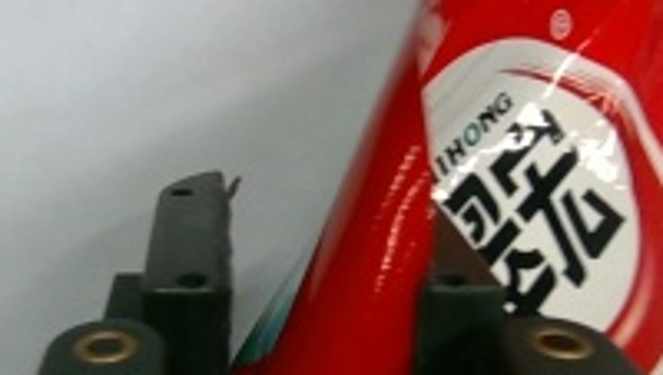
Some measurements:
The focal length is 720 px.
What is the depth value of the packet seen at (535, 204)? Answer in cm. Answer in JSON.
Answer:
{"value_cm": 13.0}
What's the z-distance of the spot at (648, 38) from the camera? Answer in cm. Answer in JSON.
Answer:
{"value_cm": 14.6}
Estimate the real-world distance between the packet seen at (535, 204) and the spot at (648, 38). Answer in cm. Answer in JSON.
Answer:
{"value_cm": 4.1}
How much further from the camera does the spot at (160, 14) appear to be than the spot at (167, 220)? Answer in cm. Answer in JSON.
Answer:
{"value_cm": 4.3}
